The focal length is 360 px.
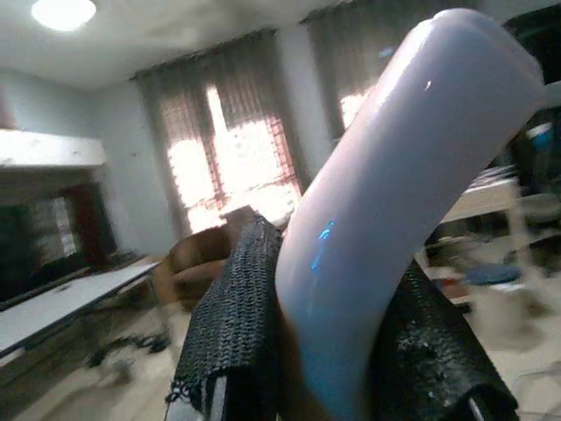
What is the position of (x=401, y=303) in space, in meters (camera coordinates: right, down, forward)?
(0.021, 0.017, 0.061)

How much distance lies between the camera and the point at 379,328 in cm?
6.1

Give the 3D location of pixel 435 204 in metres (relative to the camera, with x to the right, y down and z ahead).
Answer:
(0.028, 0.000, 0.065)

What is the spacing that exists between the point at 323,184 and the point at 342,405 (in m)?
0.041

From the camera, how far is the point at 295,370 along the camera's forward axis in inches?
2.57

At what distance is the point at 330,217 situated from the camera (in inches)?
2.50

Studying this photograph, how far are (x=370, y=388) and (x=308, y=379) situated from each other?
0.45 inches

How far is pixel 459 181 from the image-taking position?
66 mm

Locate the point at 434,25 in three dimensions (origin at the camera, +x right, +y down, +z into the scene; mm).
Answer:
(29, -34, 67)

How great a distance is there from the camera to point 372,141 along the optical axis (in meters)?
0.065

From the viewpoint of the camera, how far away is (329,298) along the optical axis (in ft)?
0.201

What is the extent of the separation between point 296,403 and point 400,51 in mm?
72

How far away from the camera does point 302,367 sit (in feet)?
0.212

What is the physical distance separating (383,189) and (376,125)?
0.041 feet

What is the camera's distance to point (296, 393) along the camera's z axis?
0.215ft

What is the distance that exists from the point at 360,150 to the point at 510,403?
0.194 ft

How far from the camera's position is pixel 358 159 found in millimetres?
65
